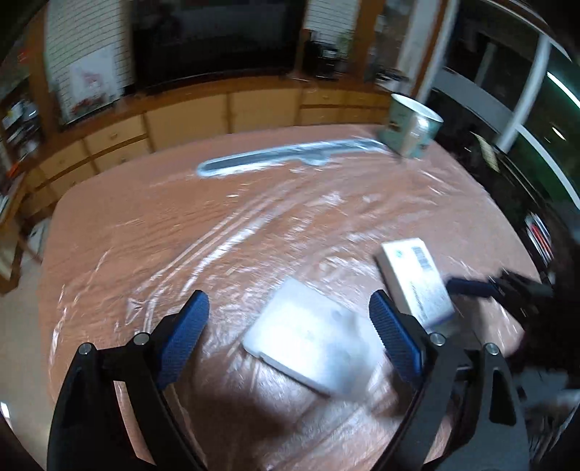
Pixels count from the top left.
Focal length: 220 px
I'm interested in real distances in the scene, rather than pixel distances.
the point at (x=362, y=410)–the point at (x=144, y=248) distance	8.3 inches
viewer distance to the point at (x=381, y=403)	4.5 inches
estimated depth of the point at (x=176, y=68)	40.8 inches
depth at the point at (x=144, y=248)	6.4 inches
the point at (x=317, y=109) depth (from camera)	65.8 inches
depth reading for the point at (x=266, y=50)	48.1 inches
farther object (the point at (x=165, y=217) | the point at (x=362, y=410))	The point at (x=165, y=217)
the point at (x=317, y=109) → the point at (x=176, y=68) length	46.8 inches
